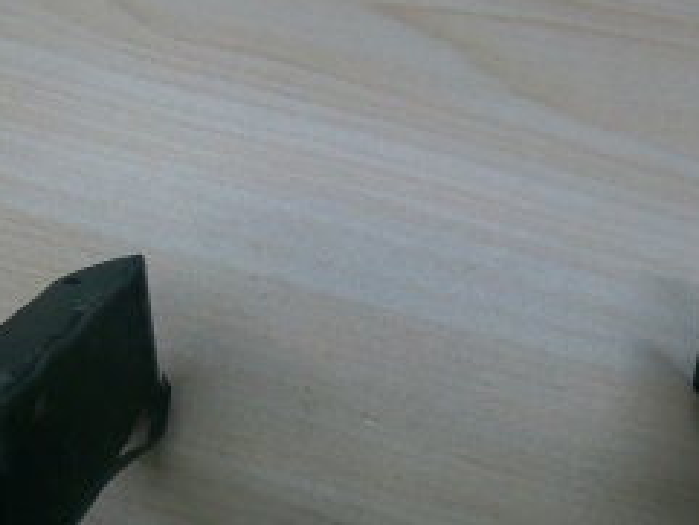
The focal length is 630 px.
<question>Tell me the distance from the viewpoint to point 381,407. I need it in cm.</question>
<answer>10.0cm, roughly.</answer>
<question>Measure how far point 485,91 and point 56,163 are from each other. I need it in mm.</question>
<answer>About 86mm, straight-line.</answer>
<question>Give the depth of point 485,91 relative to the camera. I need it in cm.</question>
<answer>I'd estimate 12.7cm.</answer>
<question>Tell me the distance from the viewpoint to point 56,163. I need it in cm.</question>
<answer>Around 12.2cm.</answer>
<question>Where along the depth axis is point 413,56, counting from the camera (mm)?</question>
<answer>132mm from the camera.</answer>
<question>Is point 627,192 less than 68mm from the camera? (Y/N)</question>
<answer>N</answer>
